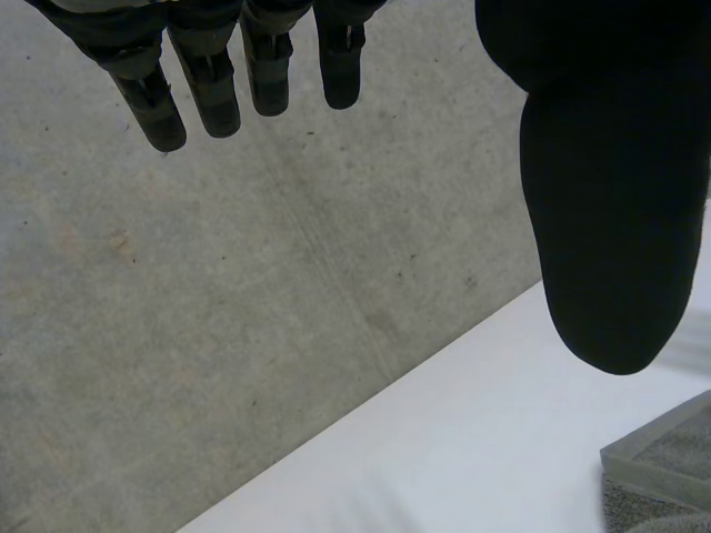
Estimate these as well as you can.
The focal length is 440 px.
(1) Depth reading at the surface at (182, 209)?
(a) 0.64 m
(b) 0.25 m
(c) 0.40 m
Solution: a
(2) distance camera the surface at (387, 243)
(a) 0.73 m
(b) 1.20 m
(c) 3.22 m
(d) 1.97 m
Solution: a
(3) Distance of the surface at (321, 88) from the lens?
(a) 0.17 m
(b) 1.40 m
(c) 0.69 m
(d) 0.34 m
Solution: c
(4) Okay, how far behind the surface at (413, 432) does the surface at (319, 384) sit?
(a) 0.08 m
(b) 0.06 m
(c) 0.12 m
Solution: c
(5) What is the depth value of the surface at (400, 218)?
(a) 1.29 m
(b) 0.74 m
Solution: b
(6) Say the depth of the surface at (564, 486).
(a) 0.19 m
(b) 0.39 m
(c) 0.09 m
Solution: b
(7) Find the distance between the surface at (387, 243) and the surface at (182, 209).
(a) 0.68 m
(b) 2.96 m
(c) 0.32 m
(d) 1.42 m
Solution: c
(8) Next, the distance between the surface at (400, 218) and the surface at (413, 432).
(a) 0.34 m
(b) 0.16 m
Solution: a
